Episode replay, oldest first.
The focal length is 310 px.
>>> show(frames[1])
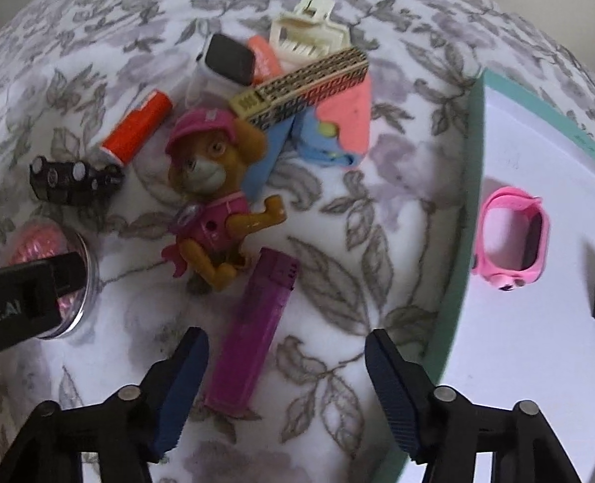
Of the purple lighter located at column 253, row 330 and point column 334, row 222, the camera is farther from point column 334, row 222.
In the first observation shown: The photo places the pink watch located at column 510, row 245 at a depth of 15.3 cm.
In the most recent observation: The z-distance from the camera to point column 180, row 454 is 12.1 cm.
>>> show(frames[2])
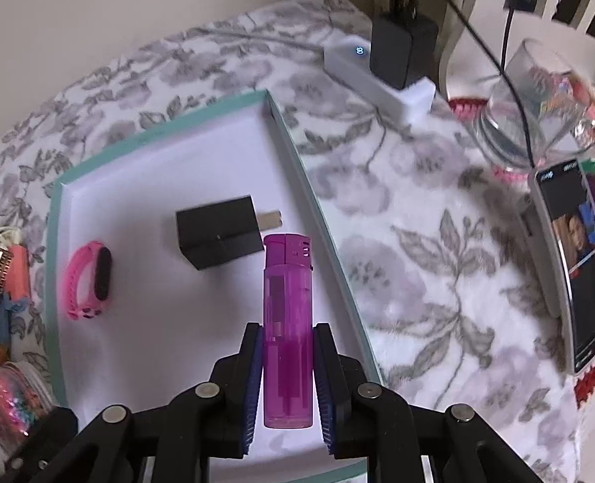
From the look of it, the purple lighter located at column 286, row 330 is 11.5 cm from the camera.
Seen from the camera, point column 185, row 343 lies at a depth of 19.7 cm.
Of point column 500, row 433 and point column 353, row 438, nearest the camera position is point column 353, row 438.
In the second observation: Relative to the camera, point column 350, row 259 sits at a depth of 21.4 cm.
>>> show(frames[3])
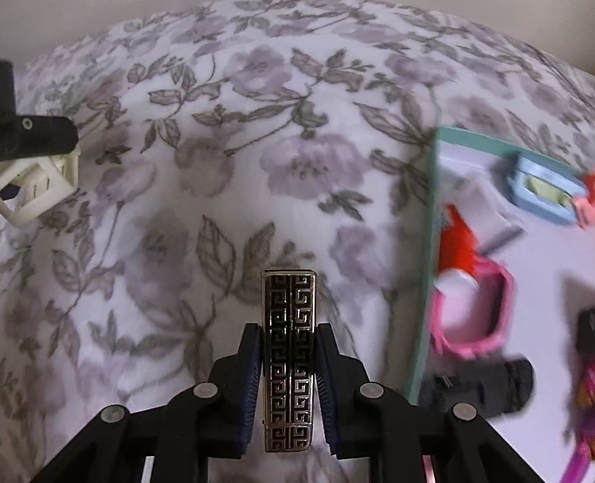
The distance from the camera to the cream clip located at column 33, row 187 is 11.2 cm.
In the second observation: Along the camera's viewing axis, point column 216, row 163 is 25.4 cm out.
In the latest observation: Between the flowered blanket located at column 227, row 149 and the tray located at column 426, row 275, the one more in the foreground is the tray.
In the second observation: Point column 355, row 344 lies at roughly 18.8 cm from the camera.
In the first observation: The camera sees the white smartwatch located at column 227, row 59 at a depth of 14.5 cm.
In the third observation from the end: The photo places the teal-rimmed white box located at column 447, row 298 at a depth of 13.4 cm.
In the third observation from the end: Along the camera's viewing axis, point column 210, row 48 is 14.0 cm out.
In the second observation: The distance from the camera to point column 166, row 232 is 23.2 cm.
